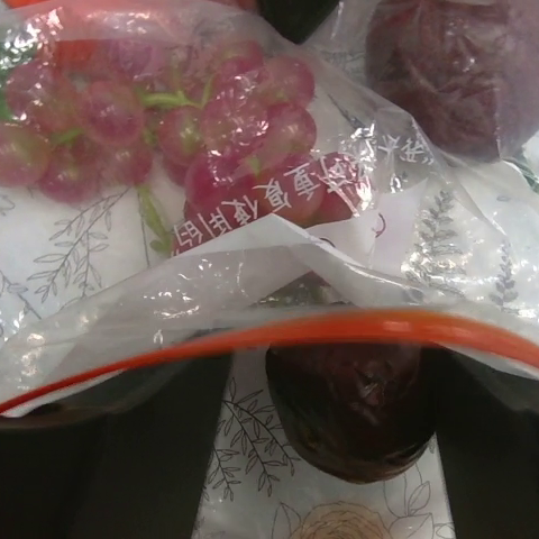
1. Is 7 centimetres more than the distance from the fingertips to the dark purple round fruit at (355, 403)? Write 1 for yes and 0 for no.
1
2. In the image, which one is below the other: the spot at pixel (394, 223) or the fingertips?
the fingertips
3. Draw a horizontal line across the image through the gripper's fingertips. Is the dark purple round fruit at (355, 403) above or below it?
below
